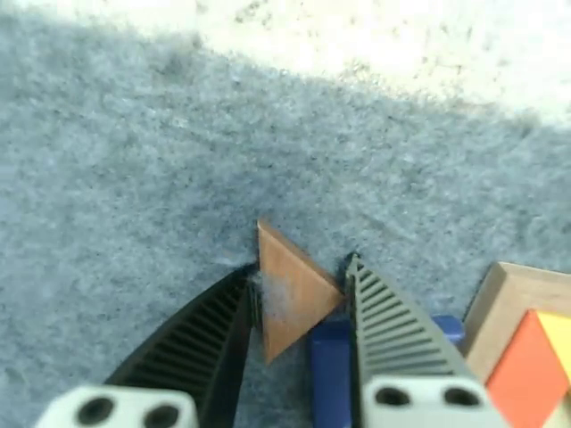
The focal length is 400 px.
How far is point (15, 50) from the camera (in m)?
0.09
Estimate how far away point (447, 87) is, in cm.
9.6
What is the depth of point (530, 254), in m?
0.11
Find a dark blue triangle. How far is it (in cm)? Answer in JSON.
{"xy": [335, 369], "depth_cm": 12.3}
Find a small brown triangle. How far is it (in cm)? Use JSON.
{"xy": [290, 289], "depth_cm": 11.1}
